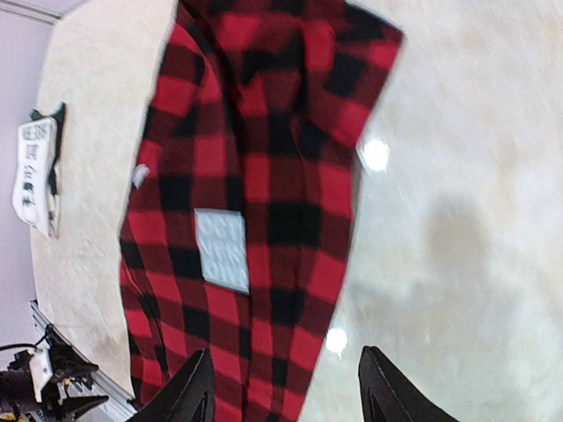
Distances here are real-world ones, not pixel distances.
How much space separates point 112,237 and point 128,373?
0.756ft

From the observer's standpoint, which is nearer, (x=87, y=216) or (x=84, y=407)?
(x=84, y=407)

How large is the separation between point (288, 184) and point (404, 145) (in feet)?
0.32

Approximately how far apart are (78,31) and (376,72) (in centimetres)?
55.1

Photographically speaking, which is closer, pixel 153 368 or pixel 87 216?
pixel 153 368

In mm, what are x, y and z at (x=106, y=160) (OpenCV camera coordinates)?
(-248, -70, 368)

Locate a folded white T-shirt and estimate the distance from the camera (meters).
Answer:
(34, 176), 0.428 meters

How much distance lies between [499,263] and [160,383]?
42.5cm

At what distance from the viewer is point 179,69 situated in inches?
10.57

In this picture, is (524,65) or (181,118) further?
(181,118)

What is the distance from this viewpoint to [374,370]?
0.252ft

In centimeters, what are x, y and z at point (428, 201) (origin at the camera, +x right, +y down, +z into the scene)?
(11.2, -0.6, 21.3)

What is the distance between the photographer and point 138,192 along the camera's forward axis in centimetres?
27.4

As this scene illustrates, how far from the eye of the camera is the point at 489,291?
0.642ft

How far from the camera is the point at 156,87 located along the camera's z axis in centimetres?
28.6

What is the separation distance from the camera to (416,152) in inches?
8.42

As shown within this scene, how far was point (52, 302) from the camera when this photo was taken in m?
0.51

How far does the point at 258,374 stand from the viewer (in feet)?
0.91
